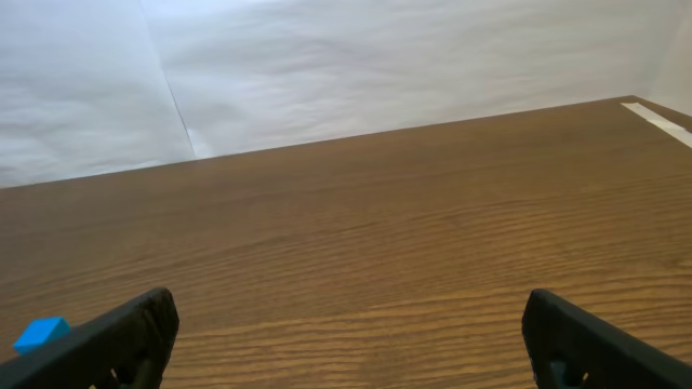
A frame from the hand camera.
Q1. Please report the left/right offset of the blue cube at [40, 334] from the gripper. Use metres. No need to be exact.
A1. Around 0.26 m left.

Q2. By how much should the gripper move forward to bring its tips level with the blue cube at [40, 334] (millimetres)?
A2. Still 132 mm.

